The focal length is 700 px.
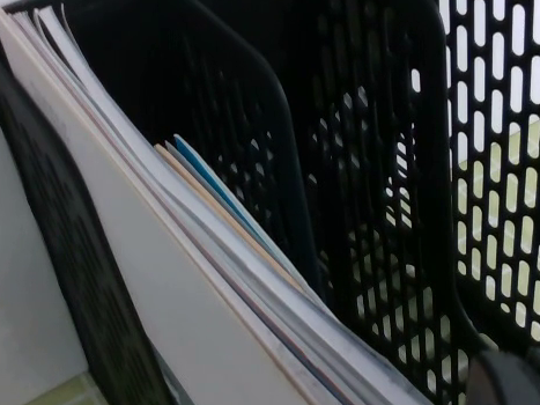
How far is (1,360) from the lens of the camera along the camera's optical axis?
43.0 cm

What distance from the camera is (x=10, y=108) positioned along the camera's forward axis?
283mm

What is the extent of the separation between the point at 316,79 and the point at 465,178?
121mm

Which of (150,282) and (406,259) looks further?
(406,259)

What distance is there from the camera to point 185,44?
0.302 m

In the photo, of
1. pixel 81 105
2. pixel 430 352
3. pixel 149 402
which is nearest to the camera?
pixel 81 105

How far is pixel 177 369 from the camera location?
0.258m

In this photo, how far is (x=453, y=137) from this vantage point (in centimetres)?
41.6

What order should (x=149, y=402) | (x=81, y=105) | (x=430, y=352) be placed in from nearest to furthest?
1. (x=81, y=105)
2. (x=149, y=402)
3. (x=430, y=352)

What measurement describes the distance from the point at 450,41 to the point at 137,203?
24.2 centimetres

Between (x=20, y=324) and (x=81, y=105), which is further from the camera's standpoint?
(x=20, y=324)

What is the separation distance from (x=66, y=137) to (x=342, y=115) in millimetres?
162

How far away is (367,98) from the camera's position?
1.126 feet

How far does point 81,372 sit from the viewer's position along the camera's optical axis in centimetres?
48.8

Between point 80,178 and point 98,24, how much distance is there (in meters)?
0.081

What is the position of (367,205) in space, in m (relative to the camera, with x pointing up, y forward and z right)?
(-0.002, 0.383, 0.053)

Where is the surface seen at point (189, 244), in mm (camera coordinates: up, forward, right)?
(-11, 187, -22)

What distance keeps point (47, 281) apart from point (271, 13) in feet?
0.658

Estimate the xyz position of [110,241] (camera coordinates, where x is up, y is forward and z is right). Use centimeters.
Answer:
(-1.4, 25.5, -5.8)

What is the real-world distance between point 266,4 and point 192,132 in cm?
7.0

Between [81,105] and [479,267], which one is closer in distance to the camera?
[81,105]

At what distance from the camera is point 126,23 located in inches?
11.83

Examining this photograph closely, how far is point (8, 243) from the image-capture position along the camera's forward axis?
0.372 meters
